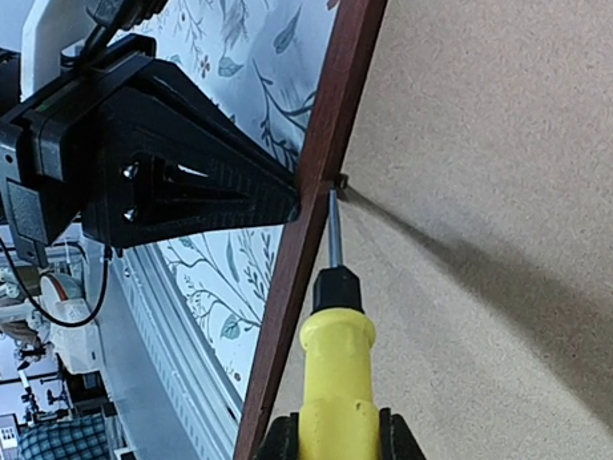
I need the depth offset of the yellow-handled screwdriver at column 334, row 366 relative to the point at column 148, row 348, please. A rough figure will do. approx. -358 mm
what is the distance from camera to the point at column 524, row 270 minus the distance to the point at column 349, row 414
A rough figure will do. approx. 24 mm
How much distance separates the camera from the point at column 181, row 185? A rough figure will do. approx. 187 mm
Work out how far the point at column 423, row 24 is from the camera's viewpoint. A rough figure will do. approx. 123 mm
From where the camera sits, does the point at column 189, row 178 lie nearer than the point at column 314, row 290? no
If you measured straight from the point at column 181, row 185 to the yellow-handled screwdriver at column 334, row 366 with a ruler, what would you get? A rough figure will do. approx. 120 mm
